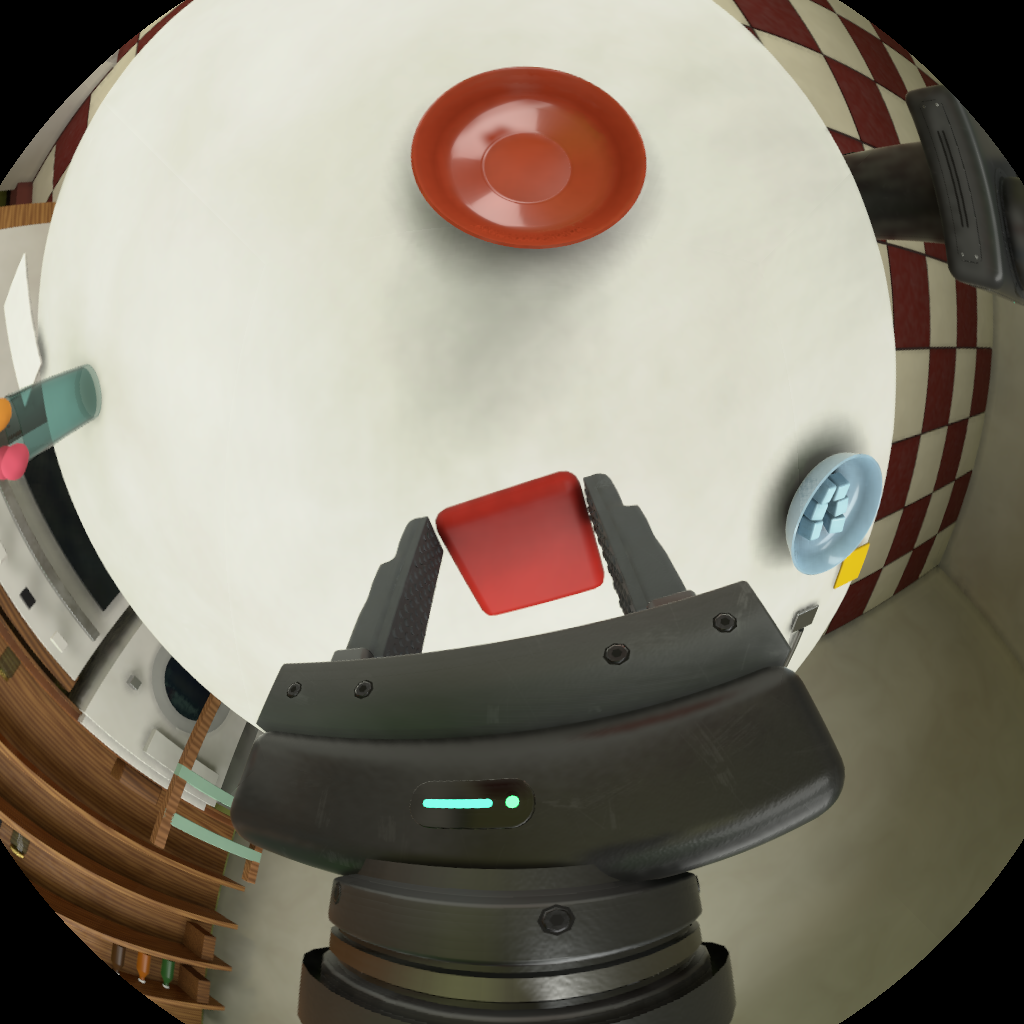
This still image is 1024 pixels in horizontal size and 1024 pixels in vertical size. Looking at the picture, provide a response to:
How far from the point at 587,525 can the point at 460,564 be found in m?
0.059

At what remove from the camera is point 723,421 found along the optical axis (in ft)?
0.900

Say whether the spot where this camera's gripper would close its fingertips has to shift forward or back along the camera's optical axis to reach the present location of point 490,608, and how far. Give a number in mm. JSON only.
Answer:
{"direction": "forward", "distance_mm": 21}

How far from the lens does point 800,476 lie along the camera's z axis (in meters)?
0.301

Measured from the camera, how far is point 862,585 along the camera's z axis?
4.757ft

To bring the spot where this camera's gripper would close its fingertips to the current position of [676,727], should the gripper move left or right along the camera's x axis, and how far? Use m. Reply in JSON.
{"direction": "right", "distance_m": 0.025}

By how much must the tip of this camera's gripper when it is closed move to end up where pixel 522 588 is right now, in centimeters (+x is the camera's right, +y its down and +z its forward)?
(0.6, 3.4, 1.4)

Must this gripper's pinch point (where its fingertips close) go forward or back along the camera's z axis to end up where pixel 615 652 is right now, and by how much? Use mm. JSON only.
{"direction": "back", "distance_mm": 96}

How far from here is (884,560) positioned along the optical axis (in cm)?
136.2

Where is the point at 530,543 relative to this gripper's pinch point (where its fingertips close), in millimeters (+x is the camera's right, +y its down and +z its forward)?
(9, 12, 1)

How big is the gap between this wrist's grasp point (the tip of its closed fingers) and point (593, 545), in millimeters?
40

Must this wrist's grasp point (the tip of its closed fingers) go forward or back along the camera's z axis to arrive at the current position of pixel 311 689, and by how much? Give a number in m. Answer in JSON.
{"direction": "back", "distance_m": 0.088}

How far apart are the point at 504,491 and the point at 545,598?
58 millimetres

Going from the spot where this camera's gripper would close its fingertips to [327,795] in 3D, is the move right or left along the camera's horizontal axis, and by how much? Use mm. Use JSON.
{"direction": "left", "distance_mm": 30}

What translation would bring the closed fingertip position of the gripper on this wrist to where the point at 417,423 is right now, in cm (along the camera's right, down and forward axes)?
(-7.3, -7.1, 12.0)

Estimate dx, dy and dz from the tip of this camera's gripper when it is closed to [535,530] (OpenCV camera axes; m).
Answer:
(0.011, 0.006, -0.002)

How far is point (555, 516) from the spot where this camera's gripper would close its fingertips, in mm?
20

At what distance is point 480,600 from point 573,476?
0.075 meters

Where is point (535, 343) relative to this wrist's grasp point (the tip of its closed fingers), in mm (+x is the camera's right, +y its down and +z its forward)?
(18, -123, 91)

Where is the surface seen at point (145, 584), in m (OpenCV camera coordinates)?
(-0.600, 0.119, 0.376)
